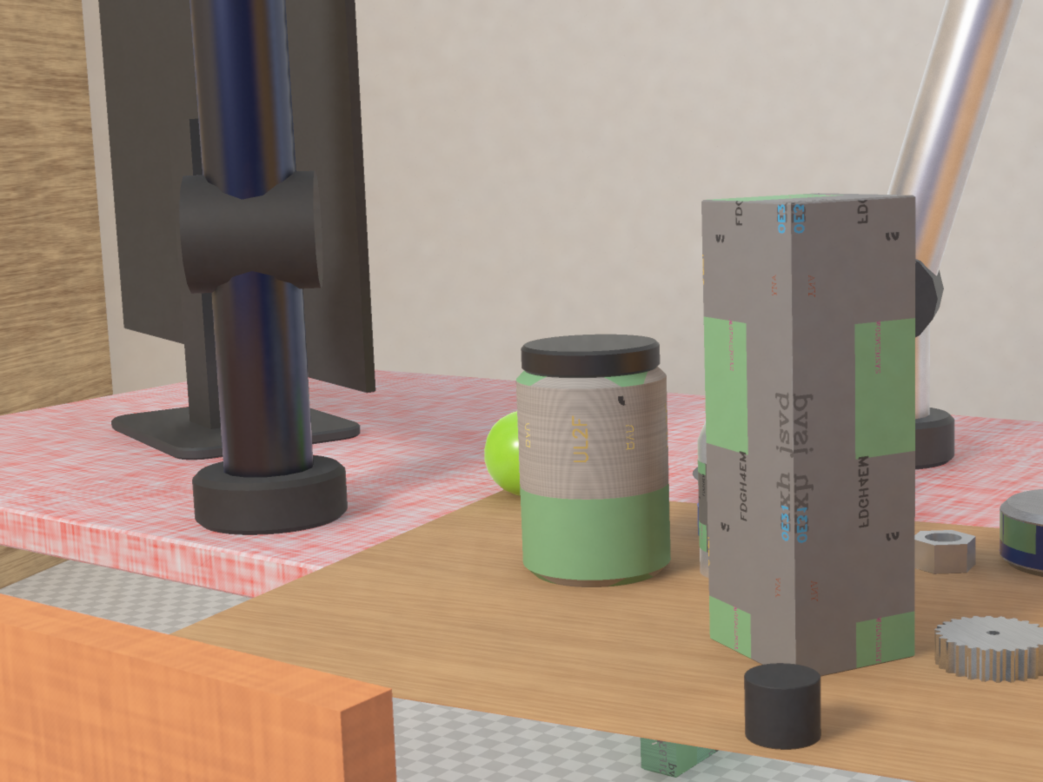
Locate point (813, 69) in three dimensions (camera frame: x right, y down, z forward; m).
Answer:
(0.638, -0.703, 3.431)

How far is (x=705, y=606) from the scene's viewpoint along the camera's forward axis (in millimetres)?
841

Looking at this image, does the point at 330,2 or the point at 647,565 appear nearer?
the point at 647,565

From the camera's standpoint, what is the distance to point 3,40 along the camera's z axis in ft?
12.317

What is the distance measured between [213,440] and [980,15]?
0.698 m

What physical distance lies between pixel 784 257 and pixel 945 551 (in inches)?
10.62

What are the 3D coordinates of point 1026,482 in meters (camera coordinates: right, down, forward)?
(0.355, 0.064, 1.103)

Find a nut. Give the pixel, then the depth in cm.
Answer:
[945,552], 88.2 cm

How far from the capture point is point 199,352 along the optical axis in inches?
54.58

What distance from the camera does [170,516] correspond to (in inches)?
43.28

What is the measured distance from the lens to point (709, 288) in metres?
0.752

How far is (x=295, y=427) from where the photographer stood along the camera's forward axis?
3.459 ft

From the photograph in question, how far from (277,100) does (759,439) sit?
1.473 feet

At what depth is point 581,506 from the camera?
2.859ft

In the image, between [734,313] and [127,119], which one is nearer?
[734,313]

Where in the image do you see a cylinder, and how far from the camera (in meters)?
(782, 705), 0.638 meters

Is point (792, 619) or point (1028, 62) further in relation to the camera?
point (1028, 62)

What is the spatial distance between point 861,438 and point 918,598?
16.3cm

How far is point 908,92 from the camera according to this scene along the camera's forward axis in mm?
3369
